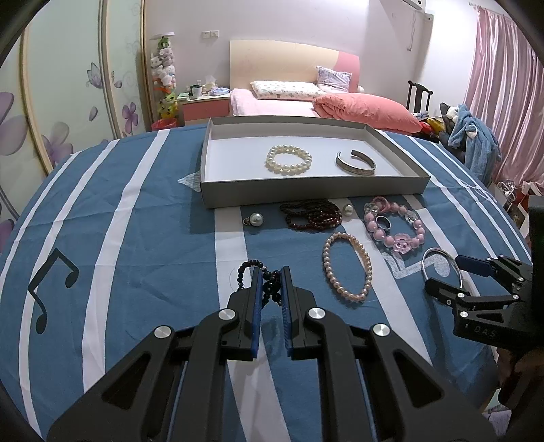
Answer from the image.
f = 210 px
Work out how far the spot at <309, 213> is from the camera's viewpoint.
Somewhere near 0.215m.

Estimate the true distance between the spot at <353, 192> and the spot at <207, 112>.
Looks like 1.857m.

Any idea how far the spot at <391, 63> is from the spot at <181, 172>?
That's roughly 3.062m.

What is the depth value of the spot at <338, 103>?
Roughly 1.132m.

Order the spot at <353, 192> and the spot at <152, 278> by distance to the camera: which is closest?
That would be the spot at <152, 278>.

